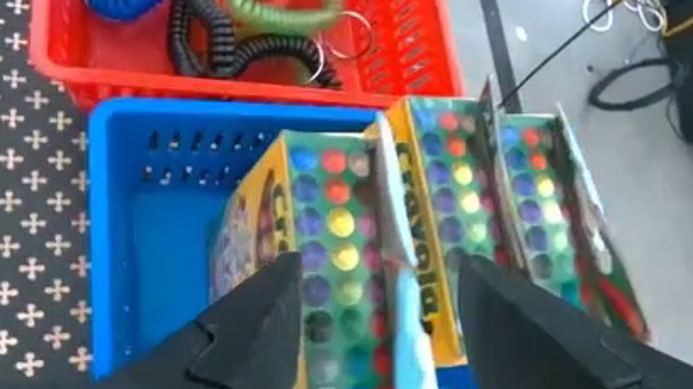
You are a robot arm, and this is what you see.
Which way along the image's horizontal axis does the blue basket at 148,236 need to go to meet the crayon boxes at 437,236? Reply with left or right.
right

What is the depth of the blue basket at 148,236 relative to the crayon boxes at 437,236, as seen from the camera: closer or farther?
farther

